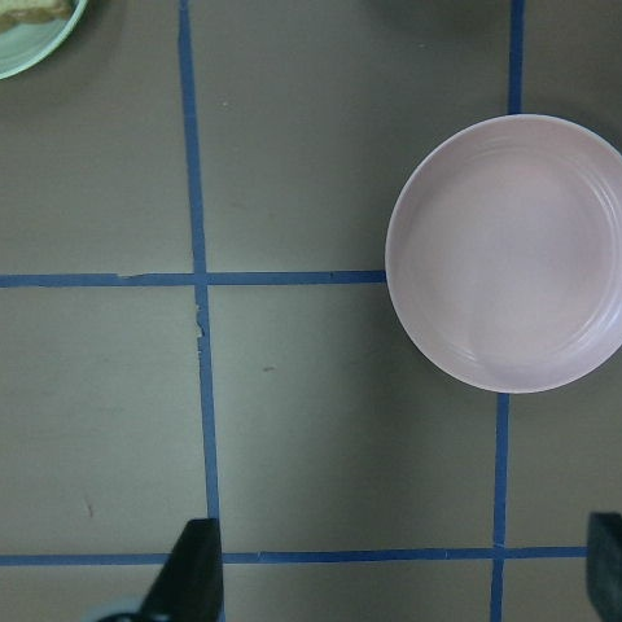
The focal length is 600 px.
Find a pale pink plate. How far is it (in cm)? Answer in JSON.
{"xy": [518, 264], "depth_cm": 47.0}
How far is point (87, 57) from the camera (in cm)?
44.1
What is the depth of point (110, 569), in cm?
51.3
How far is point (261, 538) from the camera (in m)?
0.511
